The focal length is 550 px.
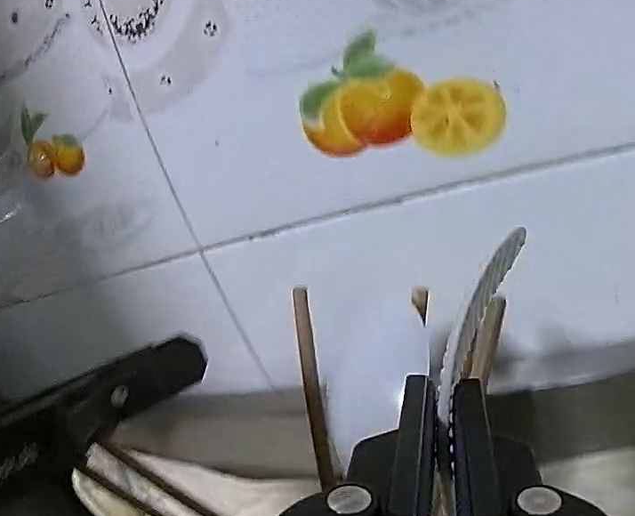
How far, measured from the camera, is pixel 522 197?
247 mm

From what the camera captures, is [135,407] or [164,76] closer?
[135,407]

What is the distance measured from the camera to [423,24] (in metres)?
0.226

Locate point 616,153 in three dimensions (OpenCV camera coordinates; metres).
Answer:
(0.136, -0.049, 0.220)

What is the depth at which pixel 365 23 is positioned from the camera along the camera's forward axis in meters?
0.236

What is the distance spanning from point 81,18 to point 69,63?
0.103ft

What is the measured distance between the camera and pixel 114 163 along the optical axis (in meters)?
0.331

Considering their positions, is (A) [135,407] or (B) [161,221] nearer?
(A) [135,407]

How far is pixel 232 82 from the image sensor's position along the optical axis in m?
0.275

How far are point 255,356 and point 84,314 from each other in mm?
162

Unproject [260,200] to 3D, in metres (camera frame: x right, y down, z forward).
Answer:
(-0.032, -0.031, 0.303)

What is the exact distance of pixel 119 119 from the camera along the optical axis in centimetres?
31.4

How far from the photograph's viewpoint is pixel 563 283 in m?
0.260

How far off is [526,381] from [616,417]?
0.056 m

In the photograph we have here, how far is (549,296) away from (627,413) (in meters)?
0.080

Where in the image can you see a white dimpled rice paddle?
(495,268)

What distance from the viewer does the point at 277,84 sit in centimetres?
26.6

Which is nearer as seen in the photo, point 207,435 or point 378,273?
point 378,273
